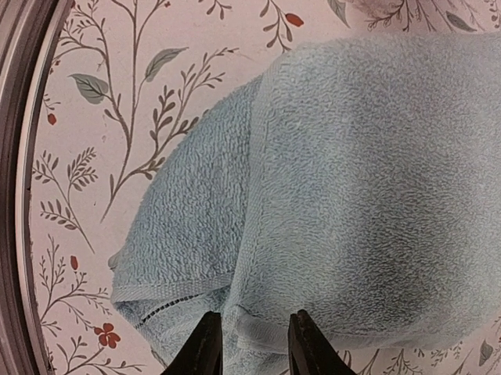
teleop check: sideways distance from claw to the towel seen at [333, 191]?
Answer: 3.2 centimetres right
Up-down offset from the TCP line to the towel seen at [333, 191], per the wrist camera?
Answer: 4.0 centimetres up
How far should the end effector advance along its axis to be level with the towel seen at [333, 191]?
Answer: roughly 3.1 centimetres
